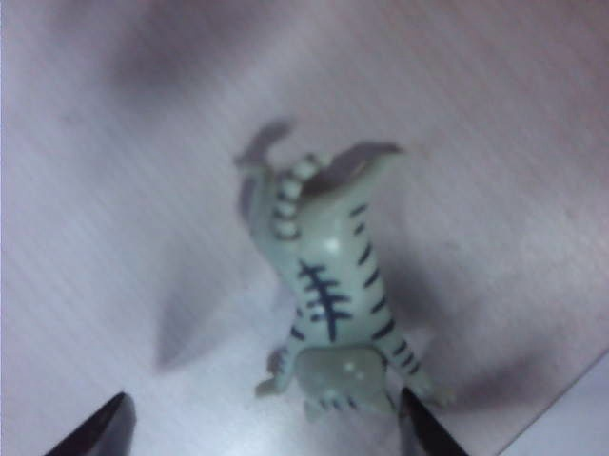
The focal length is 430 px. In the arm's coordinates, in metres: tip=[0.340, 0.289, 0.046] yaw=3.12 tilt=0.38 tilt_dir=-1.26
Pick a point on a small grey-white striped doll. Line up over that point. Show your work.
Small grey-white striped doll: at (328, 304)
Spot straight below the gripper: (276, 378)
Offset right in the image ≈ 0.012 m
Offset up in the image ≈ 0.024 m
Image right, in the arm's axes = (cos(yaw), sin(yaw)) = (cos(3.12), sin(3.12)) = (-1.000, 0.022)
Image up, in the arm's axes = (-sin(yaw), cos(yaw)) = (-0.022, -1.000)
Move = offset right · image right + offset up · image up = 0.012 · (-1.000, 0.022) + 0.024 · (-0.022, -1.000) = (-0.013, -0.024) m
New position = tip + move = (0.340, 0.289) + (-0.013, -0.024) = (0.327, 0.265) m
Distance to move = √((-0.013)² + (-0.024)²) = 0.027 m
Already lined up (within 0.02 m)? 0.027 ≥ 0.02, so no
